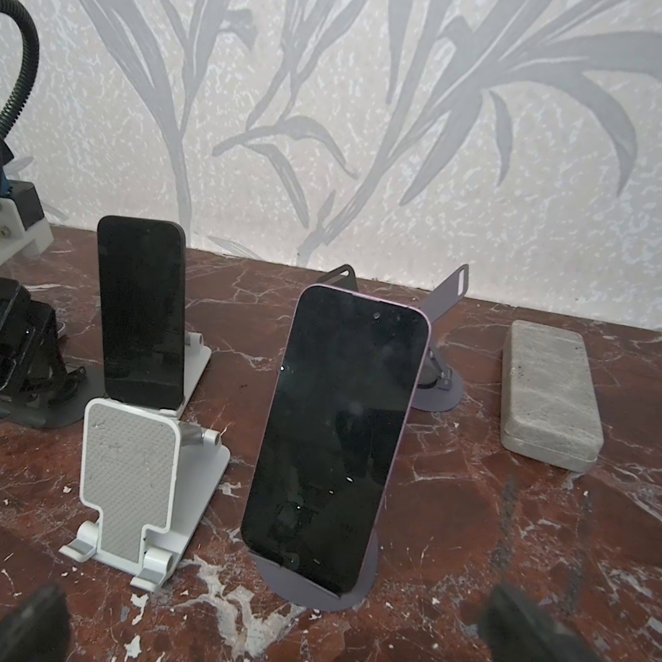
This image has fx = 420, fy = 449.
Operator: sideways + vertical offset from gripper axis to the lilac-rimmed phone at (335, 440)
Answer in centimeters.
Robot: Right: 3.1cm, down: 4.4cm
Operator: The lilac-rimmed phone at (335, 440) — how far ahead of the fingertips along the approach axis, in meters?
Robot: 0.118m
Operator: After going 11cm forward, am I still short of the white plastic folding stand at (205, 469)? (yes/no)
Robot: Yes
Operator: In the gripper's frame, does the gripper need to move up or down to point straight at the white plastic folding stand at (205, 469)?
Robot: Down
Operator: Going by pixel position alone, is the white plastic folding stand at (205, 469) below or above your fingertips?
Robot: Above
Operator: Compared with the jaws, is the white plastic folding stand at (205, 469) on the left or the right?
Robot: Left
